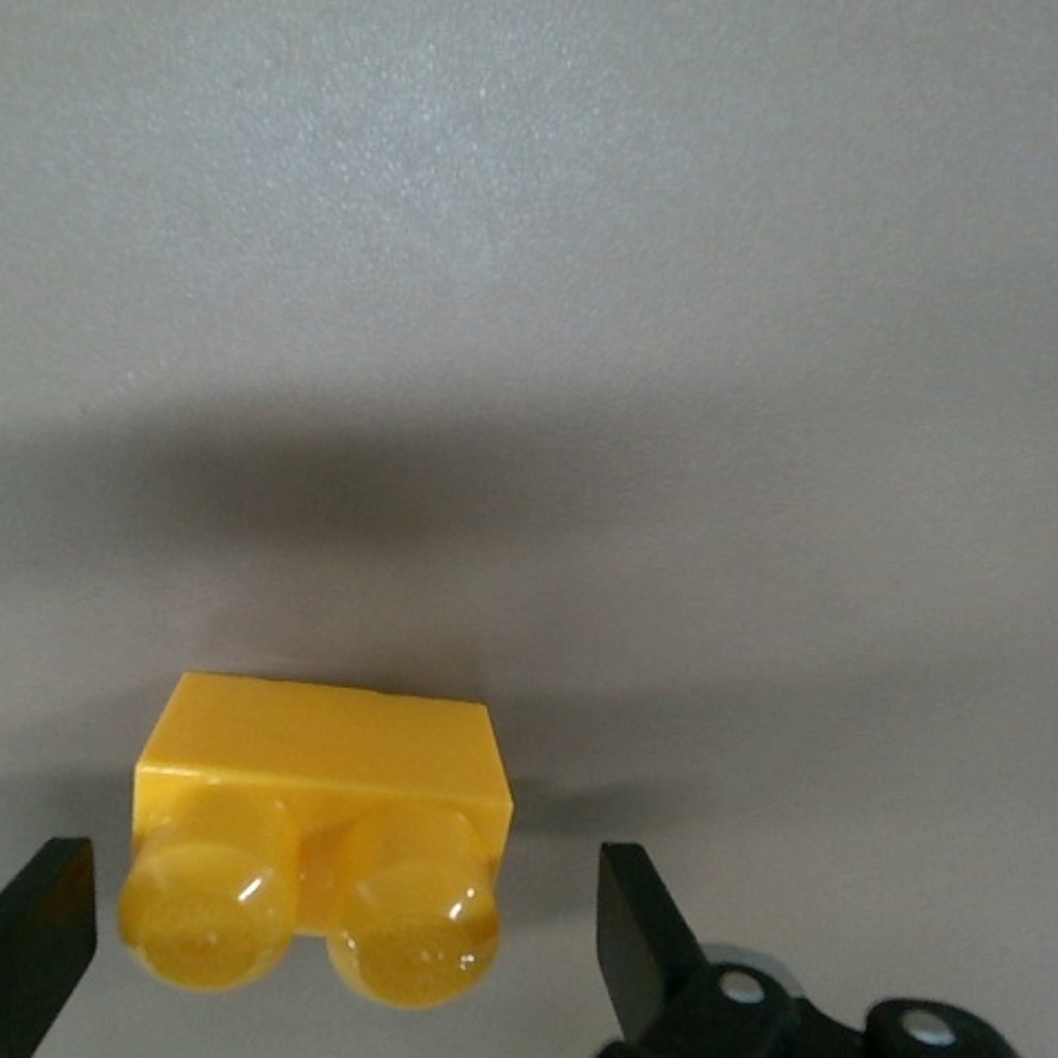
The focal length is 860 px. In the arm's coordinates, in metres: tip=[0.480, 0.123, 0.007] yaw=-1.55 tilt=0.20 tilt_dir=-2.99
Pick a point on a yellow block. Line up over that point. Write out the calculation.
Yellow block: at (340, 814)
Going straight down, the gripper lands at: (349, 861)
Gap right in the image ≈ 0.001 m
Gap up in the image ≈ 0.025 m
Image right, in the arm's axes = (cos(yaw), sin(yaw)) = (cos(-1.55), sin(-1.55)) = (0.021, -1.000)
Image up, in the arm's axes = (-sin(yaw), cos(yaw)) = (1.000, 0.021)
Move = gap right * image right + gap up * image up = 0.001 * (0.021, -1.000) + 0.025 * (1.000, 0.021) = (0.025, 0.000) m
Target = tip + move = (0.480, 0.123) + (0.025, 0.000) = (0.505, 0.123) m
Distance to move = sqrt(0.025^2 + 0.000^2) = 0.025 m
Lined up to begin with (within 0.02 m)? 0.025 >= 0.02, so no
